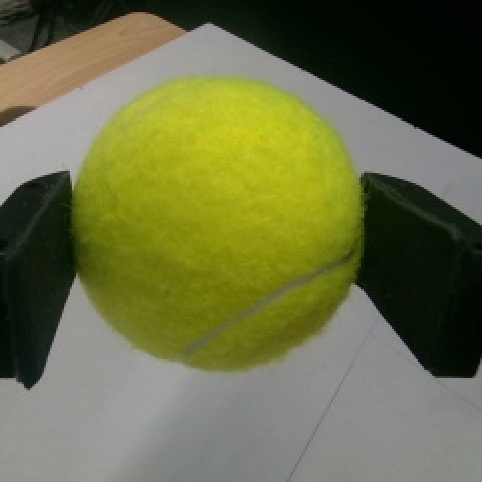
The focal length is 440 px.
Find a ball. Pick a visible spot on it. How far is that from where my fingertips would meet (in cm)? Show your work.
Where the fingertips would meet: at (205, 222), depth ≈ 10.8 cm
Ball: at (217, 219), depth ≈ 8.8 cm
Forward = object depth - fingertip depth = 8.8 - 10.8 = -2.0 cm
Right of the fingertips ≈ 0.2 cm
Down from the fingertips ≈ 0.0 cm
Total distance = √(forward² + right² + down²) = √((-2.0)² + 0.2² + 0.0²) = 2.0 cm
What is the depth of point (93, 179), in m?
0.099
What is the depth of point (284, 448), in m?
0.215
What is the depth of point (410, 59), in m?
0.764
